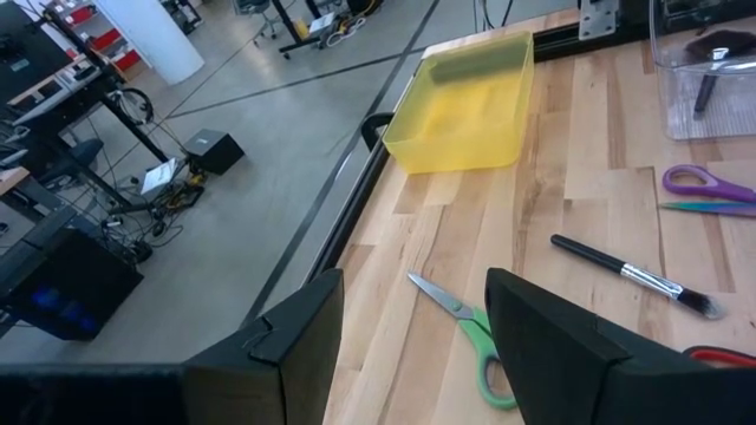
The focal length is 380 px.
Operator: If you kept only the pixel columns with index above width / 2, would the silver ferrule still be visible?
Robot: yes
Operator: Once the photo is flipped left to right, which side of the frame holds the silver ferrule, right or left?
Robot: left
